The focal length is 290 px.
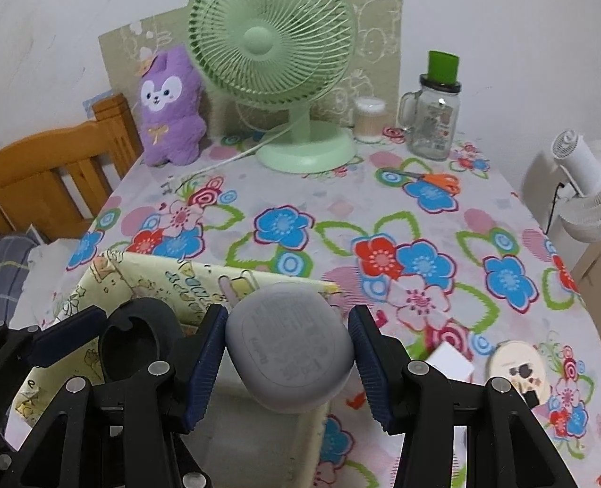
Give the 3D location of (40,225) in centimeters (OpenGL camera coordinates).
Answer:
(-83.7, 5.5, -65.7)

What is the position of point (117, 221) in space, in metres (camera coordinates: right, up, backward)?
(-0.284, 0.035, -0.387)

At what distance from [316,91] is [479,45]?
420 mm

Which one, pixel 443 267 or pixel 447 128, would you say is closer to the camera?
pixel 443 267

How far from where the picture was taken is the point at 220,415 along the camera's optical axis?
0.646 feet

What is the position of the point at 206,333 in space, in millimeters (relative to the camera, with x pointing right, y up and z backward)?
(-33, -32, -95)

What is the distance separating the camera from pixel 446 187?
1.318 feet

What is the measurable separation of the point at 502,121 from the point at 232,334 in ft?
2.430

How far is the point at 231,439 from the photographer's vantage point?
7.22 inches

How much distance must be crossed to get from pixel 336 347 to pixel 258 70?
0.318m

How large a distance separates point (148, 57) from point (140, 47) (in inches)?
1.18

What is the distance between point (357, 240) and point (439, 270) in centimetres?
10.2

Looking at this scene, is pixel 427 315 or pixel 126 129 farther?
pixel 126 129

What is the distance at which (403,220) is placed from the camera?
35.5cm

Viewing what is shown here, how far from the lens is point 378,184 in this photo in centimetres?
41.1

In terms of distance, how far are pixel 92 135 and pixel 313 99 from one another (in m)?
0.498

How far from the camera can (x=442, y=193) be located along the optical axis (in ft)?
1.283

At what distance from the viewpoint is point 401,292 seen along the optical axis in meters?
0.281

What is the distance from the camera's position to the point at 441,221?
1.150 feet

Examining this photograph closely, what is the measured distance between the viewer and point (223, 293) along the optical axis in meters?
0.198

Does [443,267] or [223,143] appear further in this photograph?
[223,143]

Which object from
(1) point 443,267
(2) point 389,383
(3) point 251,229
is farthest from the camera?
(3) point 251,229

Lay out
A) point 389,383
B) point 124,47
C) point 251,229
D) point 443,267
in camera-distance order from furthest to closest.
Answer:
1. point 124,47
2. point 251,229
3. point 443,267
4. point 389,383
